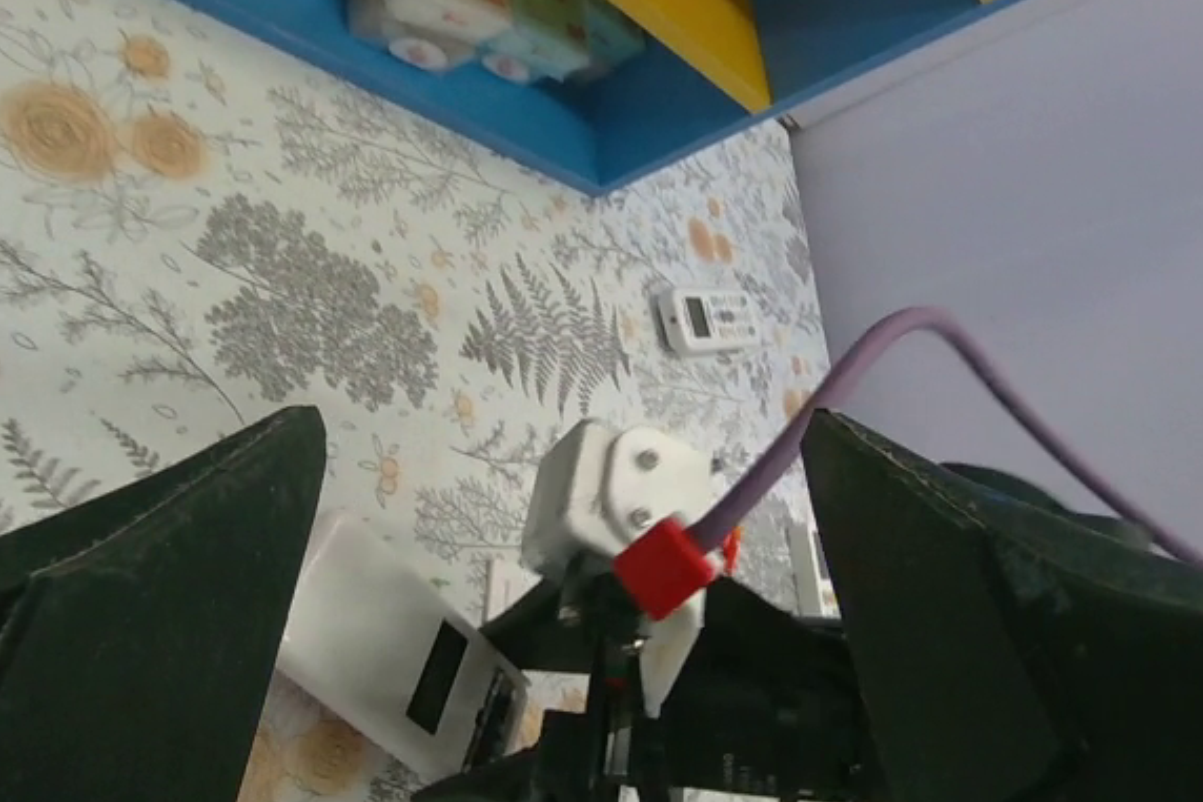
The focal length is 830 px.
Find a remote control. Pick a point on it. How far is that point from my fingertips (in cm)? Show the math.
Where the fingertips would meet: pixel (564, 431), depth ≈ 14.9 cm
Remote control: pixel (703, 318), depth ≈ 61.4 cm
Ahead = object depth - fingertip depth = 61.4 - 14.9 = 46.5 cm
Right of the fingertips ≈ 9.9 cm
Down from the fingertips ≈ -2.8 cm
Total distance = √(ahead² + right² + down²) = √(46.5² + 9.9² + (-2.8)²) = 47.6 cm
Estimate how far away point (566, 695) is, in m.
0.41
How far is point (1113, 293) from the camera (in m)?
0.75
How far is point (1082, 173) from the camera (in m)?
0.80
